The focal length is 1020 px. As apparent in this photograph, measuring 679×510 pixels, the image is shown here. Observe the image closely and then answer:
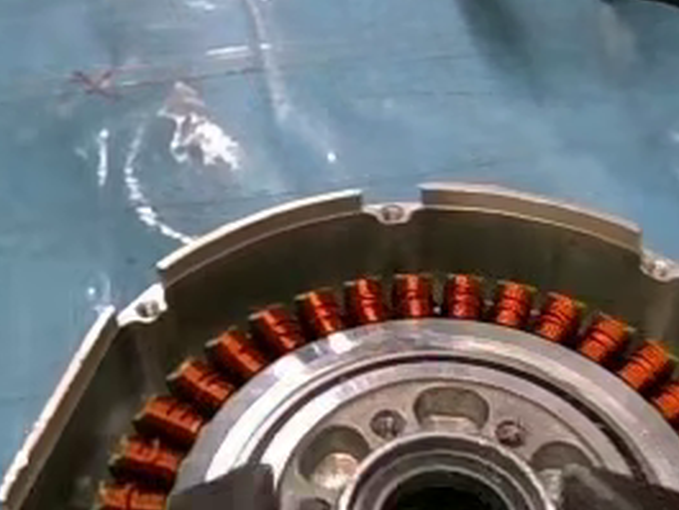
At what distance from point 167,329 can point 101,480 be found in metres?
0.020

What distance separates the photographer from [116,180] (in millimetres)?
188

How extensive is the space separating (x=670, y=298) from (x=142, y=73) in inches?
4.84

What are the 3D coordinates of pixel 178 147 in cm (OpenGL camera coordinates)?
(-3.1, 2.0, -19.4)

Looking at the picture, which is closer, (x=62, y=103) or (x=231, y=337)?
(x=231, y=337)

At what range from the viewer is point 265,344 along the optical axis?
0.123 meters

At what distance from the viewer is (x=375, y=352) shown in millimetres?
115

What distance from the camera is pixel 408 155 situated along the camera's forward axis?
0.633 feet

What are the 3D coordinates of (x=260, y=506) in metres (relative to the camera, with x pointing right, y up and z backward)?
(-0.007, -0.022, -0.086)

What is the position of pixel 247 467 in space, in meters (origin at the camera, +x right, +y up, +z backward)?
(-0.009, -0.020, -0.093)

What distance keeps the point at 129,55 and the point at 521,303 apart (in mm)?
118

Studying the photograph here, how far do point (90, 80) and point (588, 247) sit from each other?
11.8cm

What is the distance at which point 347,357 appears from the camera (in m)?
0.115

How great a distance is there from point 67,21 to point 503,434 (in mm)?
154

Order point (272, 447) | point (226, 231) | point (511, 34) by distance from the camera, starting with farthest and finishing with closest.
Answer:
point (511, 34), point (226, 231), point (272, 447)

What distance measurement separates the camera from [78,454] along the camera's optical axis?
11.0 centimetres

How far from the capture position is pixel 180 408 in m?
0.116

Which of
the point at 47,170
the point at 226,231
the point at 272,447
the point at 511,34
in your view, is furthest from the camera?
the point at 511,34

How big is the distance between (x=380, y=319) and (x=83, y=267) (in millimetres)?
71

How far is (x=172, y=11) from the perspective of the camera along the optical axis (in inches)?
8.84

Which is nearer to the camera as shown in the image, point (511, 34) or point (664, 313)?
point (664, 313)

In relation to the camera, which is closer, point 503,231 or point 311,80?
point 503,231

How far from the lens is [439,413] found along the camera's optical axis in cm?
11.2
